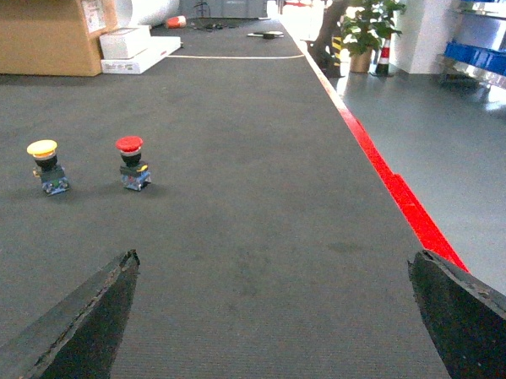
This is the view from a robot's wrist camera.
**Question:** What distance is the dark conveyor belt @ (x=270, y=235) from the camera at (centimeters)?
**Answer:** about 44.3 centimeters

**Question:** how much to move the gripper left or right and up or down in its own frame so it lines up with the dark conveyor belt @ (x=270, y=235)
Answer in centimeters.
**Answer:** 2.5 centimeters to the right, then 21.1 centimeters down

